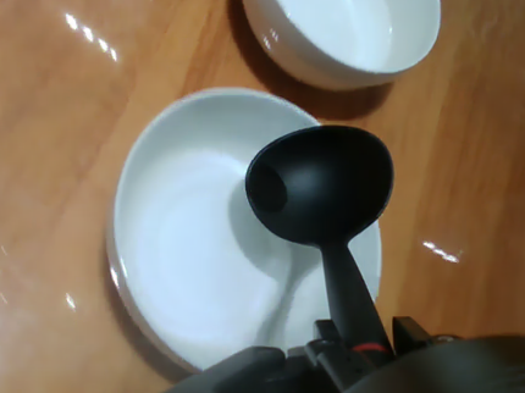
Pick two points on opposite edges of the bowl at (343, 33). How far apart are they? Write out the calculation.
True size: about 15.7 cm
Edge pixels: (257, 37), (436, 37)
Size in the image = 436 - 257 = 179 px
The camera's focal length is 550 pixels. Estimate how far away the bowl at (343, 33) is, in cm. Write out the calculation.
Distance = focal length * true size / size in the image = 550 * 15.7 / 179 = 48.2 cm
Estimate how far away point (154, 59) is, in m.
0.44
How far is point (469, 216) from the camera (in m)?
0.55
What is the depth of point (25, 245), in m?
0.36
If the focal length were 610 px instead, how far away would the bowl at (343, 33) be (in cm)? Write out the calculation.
Distance = focal length * true size / size in the image = 610 * 15.7 / 179 = 53.5 cm
